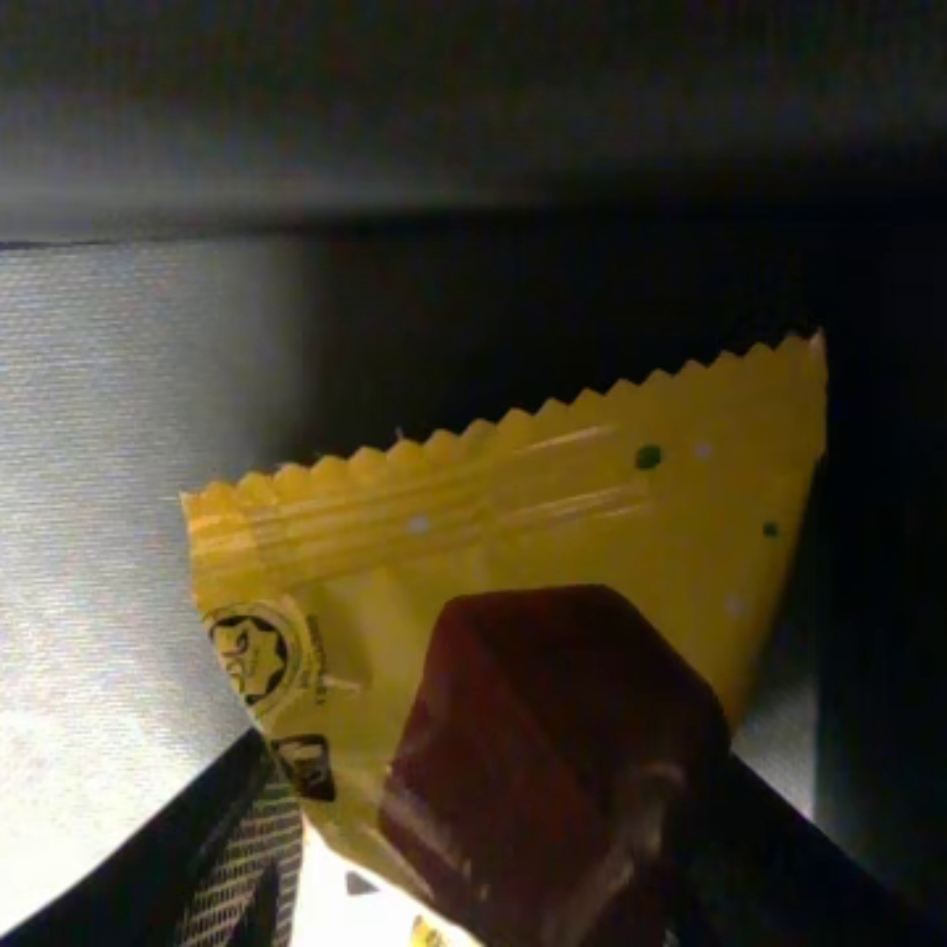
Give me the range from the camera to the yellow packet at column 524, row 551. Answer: 7 cm.
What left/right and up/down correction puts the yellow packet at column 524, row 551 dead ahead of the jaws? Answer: 1 cm to the right and 3 cm up.
